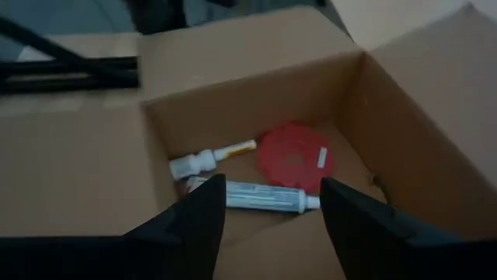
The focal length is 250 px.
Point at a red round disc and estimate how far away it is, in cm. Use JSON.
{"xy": [293, 152], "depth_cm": 41.3}
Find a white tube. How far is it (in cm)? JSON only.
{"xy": [249, 195], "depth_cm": 36.8}
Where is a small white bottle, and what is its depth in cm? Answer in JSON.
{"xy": [187, 166], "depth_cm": 39.3}
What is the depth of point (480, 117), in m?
0.284
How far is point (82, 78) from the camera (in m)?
0.507
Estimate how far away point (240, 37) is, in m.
0.371
